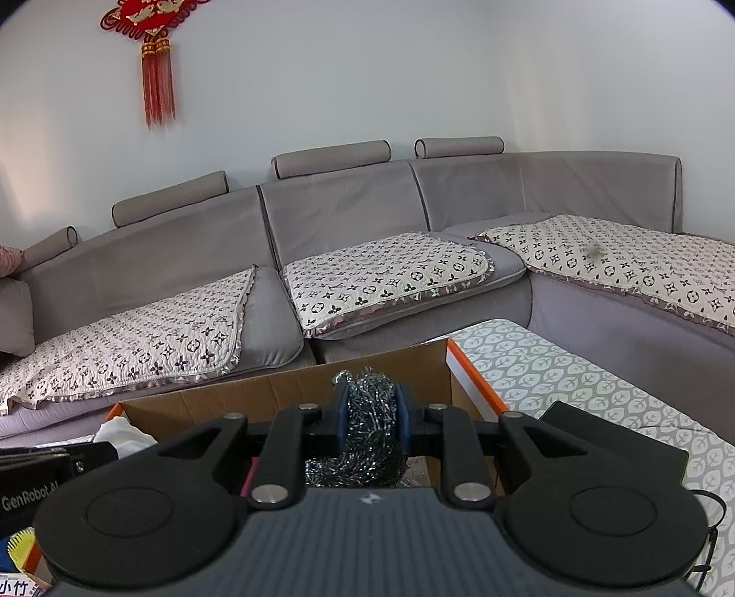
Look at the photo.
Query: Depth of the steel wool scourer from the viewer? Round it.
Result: The depth is 0.11 metres.
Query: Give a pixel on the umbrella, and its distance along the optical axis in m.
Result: I can't find the umbrella in this picture.
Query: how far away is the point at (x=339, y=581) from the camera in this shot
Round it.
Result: About 0.04 metres from the camera.
